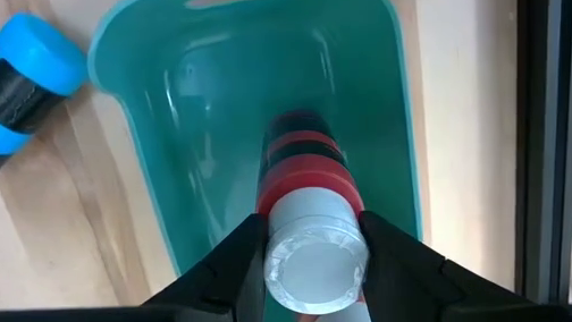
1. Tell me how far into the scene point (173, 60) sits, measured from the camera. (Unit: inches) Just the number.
6.8
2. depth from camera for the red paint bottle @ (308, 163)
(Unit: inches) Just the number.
4.4
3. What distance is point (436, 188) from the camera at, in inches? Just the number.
8.2
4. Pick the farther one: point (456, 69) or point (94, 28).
point (456, 69)
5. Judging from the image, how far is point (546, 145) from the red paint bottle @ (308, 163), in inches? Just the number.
6.0
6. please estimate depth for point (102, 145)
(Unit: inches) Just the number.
7.1
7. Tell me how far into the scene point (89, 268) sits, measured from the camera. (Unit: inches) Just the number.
7.7
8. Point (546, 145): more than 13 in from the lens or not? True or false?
false
